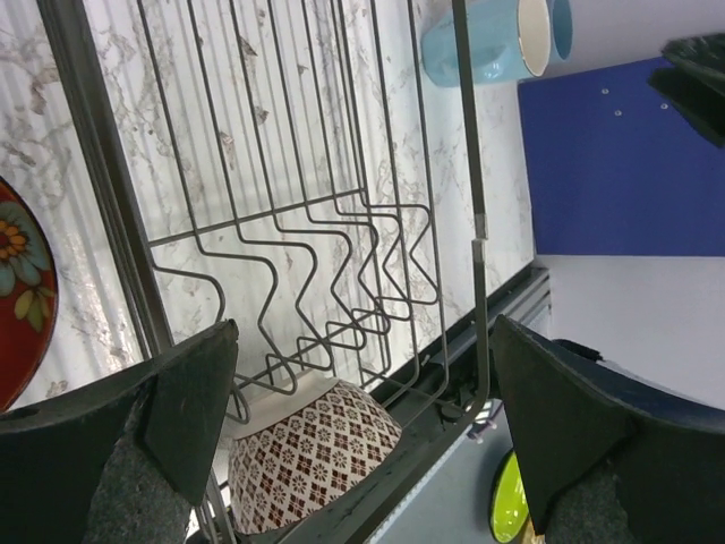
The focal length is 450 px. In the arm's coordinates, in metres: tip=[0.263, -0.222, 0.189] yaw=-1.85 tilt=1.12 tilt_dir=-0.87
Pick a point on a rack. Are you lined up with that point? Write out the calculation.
Rack: pixel (263, 187)
Spot straight below the gripper: (141, 297)
Gap right in the image ≈ 0.088 m
Gap up in the image ≈ 0.075 m
Image right, in the arm's axes = (cos(yaw), sin(yaw)) = (cos(-1.85), sin(-1.85)) = (-0.276, -0.961)
Image up, in the arm's axes = (-sin(yaw), cos(yaw)) = (0.961, -0.276)
Move = gap right * image right + gap up * image up = 0.088 * (-0.276, -0.961) + 0.075 * (0.961, -0.276) = (0.048, -0.105) m
New position = tip + move = (0.263, -0.222) + (0.048, -0.105) = (0.311, -0.327) m
Distance to move = sqrt(0.048^2 + (-0.105)^2) = 0.115 m
Lined up (within 0.02 m)? 0.115 >= 0.02, so no
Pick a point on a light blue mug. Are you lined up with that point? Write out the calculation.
Light blue mug: pixel (510, 31)
Spot straight below the gripper: (141, 297)
Gap right in the image ≈ 0.273 m
Gap up in the image ≈ 0.224 m
Image right, in the arm's axes = (cos(yaw), sin(yaw)) = (cos(-1.85), sin(-1.85)) = (-0.276, -0.961)
Image up, in the arm's axes = (-sin(yaw), cos(yaw)) = (0.961, -0.276)
Move = gap right * image right + gap up * image up = 0.273 * (-0.276, -0.961) + 0.224 * (0.961, -0.276) = (0.140, -0.324) m
New position = tip + move = (0.263, -0.222) + (0.140, -0.324) = (0.403, -0.546) m
Distance to move = sqrt(0.140^2 + (-0.324)^2) = 0.353 m
Lined up (within 0.02 m)? 0.353 >= 0.02, so no
